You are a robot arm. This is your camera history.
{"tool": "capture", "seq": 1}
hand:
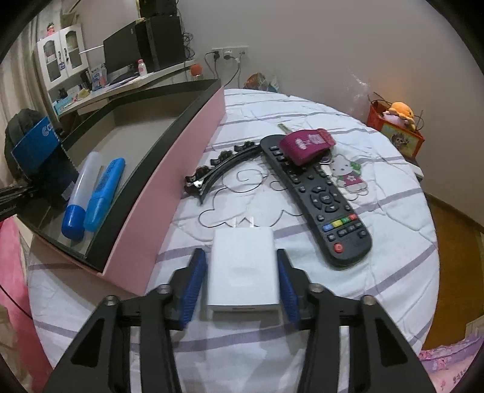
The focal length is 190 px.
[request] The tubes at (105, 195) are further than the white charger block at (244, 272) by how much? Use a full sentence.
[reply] In this image, the tubes at (105, 195) are behind the white charger block at (244, 272) by roughly 5.1 cm.
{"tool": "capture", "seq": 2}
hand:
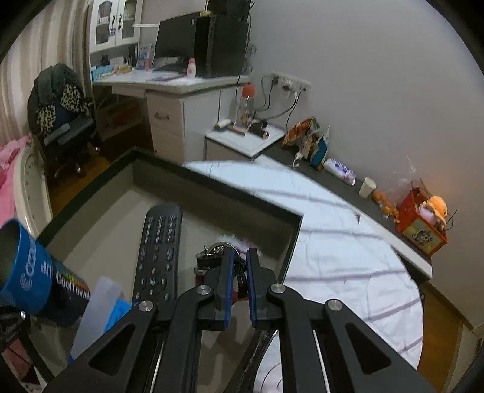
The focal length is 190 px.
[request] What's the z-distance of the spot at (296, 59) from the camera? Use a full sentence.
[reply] In camera coordinates, the spot at (296, 59) has a depth of 73.1 cm.
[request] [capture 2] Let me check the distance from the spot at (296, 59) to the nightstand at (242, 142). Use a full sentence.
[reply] From the spot at (296, 59) to the nightstand at (242, 142) it is 57.3 cm.
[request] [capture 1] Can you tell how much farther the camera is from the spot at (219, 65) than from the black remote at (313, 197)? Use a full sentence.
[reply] Subtracting the depth of the black remote at (313, 197) from that of the spot at (219, 65) gives 81.0 cm.
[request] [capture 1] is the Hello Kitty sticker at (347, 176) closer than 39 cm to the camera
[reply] Yes.
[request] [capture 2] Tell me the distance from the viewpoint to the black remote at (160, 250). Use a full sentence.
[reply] The black remote at (160, 250) is at a depth of 16.8 cm.
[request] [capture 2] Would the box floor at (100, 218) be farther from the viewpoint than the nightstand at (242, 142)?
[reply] No.
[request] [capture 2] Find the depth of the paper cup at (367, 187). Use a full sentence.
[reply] The paper cup at (367, 187) is at a depth of 77.8 cm.
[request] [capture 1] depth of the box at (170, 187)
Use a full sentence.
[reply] The photo places the box at (170, 187) at a depth of 14.1 cm.
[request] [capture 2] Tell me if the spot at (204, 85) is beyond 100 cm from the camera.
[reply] No.
